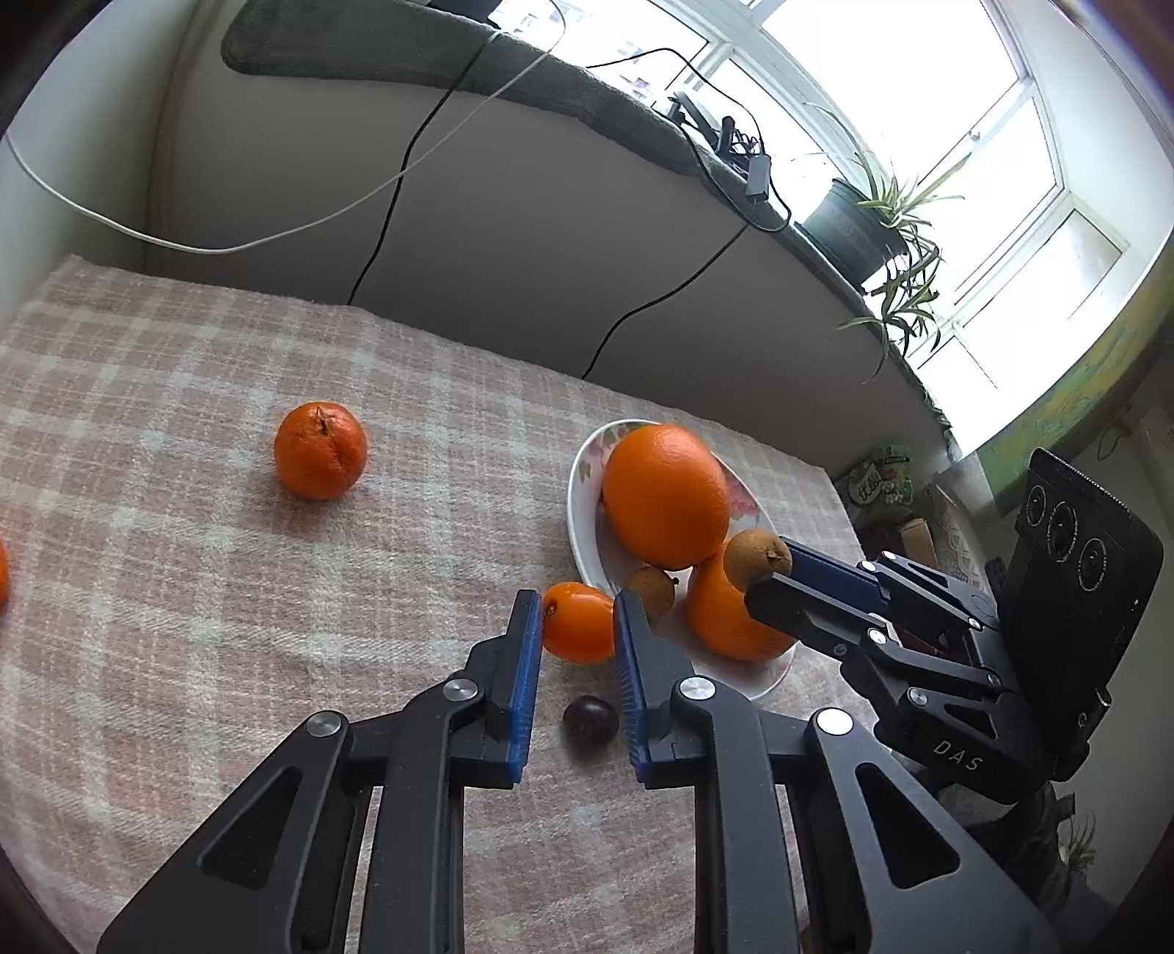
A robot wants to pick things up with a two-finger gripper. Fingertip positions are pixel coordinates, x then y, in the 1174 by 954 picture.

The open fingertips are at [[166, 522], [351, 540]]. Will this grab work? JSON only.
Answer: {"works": false, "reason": "misses"}

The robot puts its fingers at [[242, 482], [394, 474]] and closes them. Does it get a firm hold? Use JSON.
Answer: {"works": true}

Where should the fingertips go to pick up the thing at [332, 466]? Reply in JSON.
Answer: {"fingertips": [[252, 456], [385, 476]]}

